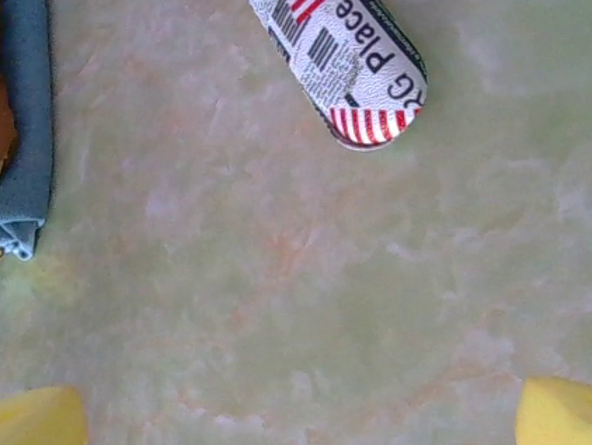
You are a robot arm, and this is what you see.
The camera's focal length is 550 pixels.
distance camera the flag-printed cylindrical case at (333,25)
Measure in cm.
25.8 cm
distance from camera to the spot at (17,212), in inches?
17.5 in
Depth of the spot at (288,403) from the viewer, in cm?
29.3 cm
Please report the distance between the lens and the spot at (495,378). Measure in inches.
9.2 in
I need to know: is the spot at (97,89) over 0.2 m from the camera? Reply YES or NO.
YES
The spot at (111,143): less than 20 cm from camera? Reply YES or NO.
NO
